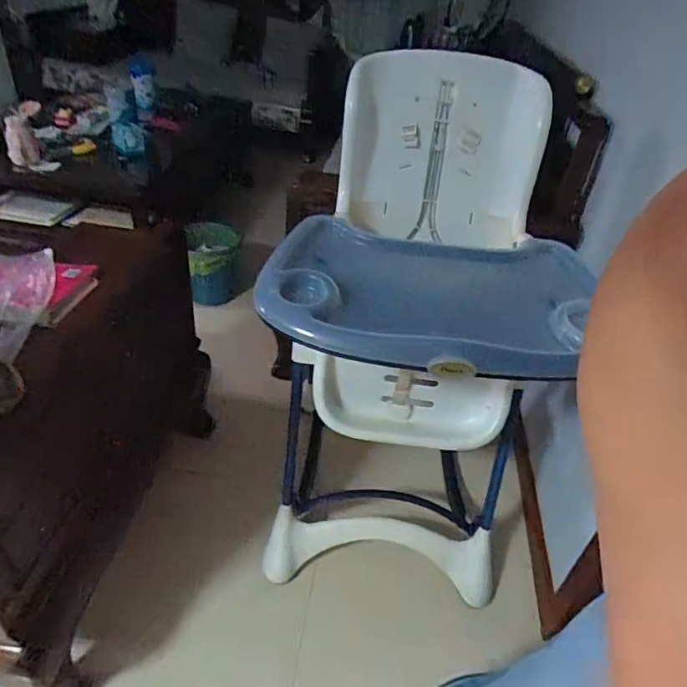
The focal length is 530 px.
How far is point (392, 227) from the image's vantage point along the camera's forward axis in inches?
49.87

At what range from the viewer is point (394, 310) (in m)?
0.898

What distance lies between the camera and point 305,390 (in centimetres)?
170.7

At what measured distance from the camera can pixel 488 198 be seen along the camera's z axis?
4.046ft

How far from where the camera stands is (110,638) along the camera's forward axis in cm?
112.2

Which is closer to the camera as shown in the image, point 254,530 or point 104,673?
point 104,673

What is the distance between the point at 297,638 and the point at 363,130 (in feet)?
3.813

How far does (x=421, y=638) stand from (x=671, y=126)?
1519 millimetres

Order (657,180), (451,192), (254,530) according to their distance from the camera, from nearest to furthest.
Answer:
1. (451,192)
2. (254,530)
3. (657,180)

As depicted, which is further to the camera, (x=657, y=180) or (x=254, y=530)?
(x=657, y=180)

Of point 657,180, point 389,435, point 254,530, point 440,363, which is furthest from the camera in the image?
point 657,180

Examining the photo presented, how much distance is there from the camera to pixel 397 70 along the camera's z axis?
107.4cm

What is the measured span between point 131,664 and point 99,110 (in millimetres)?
2382

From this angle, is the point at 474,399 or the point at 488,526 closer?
the point at 474,399

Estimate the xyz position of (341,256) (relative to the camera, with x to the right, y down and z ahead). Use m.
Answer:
(-0.004, -0.147, 0.892)

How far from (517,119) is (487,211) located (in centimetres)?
21.6

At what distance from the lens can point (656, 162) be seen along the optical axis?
1.524 m

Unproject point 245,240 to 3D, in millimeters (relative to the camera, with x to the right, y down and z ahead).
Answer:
(-423, -445, 2275)

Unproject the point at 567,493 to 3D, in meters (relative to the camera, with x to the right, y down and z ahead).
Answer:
(0.531, 0.355, 1.249)

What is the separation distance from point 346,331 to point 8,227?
2.058 meters

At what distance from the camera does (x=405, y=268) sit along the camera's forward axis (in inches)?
35.66

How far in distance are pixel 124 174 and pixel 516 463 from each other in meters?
1.982

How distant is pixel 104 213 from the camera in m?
2.228
